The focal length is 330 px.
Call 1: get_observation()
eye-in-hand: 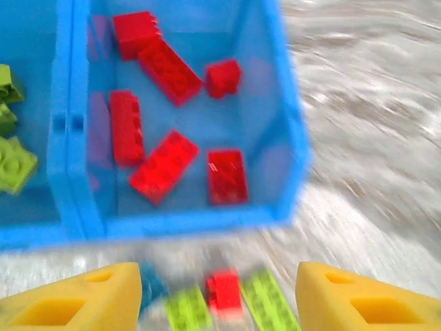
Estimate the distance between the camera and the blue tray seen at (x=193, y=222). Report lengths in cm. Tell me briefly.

Approximately 24.6 cm.

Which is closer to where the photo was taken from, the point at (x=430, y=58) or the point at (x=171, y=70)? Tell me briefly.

the point at (x=171, y=70)

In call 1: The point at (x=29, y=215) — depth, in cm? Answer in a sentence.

That's 28.0 cm.

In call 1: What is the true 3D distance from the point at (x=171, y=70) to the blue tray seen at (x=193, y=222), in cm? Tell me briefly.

Roughly 15.8 cm in a straight line.

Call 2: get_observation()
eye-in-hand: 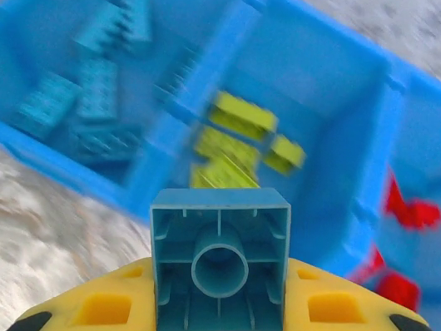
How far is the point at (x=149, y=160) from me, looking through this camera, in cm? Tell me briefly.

Depth: 22.2 cm.

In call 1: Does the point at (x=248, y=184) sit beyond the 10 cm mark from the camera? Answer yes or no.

yes

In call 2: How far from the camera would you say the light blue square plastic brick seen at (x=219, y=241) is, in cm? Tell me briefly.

Approximately 7.2 cm.

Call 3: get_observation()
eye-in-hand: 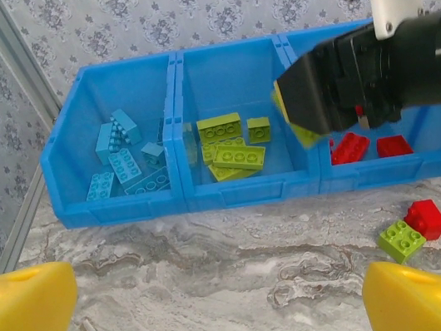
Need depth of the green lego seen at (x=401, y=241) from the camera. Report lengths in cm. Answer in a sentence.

Its depth is about 33.6 cm.

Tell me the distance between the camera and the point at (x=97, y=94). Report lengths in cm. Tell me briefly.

50.7 cm from the camera.

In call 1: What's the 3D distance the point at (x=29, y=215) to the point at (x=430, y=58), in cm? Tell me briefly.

Around 48.0 cm.

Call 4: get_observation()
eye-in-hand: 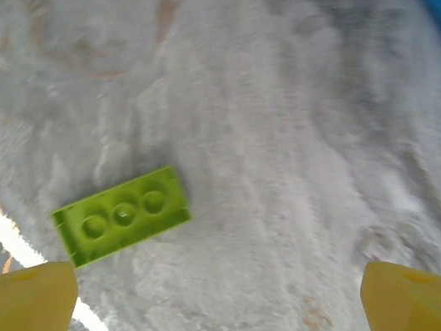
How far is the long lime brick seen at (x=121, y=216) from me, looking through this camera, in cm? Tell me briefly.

Looks like 16.6 cm.

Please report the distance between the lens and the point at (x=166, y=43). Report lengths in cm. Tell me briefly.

17.7 cm from the camera.

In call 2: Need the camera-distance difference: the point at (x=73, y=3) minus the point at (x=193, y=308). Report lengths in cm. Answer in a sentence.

I'd say 20.8 cm.

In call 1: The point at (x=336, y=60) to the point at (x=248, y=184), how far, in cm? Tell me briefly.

approx 19.2 cm

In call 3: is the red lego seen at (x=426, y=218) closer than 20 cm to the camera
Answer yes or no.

no

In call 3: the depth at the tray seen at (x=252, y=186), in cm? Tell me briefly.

36.6 cm from the camera.

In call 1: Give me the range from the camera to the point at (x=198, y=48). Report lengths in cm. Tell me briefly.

About 35.5 cm from the camera.

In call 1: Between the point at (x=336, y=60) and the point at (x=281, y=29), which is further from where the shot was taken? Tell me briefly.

Farther: the point at (x=336, y=60)

